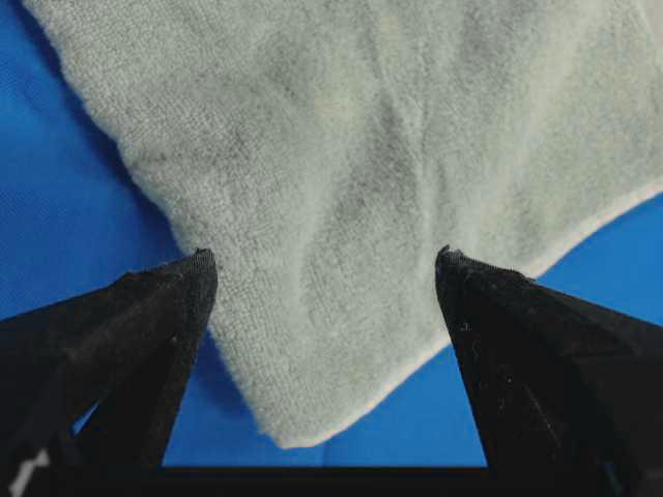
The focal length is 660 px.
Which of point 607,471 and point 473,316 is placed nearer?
point 607,471

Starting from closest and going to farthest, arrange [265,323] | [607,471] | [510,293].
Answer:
[607,471], [510,293], [265,323]

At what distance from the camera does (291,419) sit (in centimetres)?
24.6

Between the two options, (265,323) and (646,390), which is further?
(265,323)

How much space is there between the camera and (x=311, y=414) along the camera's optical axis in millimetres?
250

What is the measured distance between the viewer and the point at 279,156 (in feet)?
0.901

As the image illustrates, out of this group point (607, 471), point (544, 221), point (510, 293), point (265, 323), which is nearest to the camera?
point (607, 471)

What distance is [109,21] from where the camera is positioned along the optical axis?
0.270 m

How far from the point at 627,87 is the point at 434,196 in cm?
15.4

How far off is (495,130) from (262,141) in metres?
0.120

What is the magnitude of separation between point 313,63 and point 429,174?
74mm

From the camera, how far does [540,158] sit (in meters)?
0.344

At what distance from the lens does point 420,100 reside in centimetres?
31.4

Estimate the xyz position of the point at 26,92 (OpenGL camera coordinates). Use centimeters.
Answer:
(-12.0, 6.2, -26.7)

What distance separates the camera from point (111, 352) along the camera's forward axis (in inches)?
4.15

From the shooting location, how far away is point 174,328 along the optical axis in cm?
13.7

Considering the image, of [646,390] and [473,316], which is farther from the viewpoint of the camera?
[473,316]

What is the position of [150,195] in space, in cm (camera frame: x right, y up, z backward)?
(-6.7, 1.9, -25.9)

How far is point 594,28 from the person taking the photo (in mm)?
367

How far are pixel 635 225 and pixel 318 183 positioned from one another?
19.8cm

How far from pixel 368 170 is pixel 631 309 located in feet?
0.570

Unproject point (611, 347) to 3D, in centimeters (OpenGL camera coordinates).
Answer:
(4.2, -1.5, -9.6)

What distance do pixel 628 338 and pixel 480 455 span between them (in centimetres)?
23.5
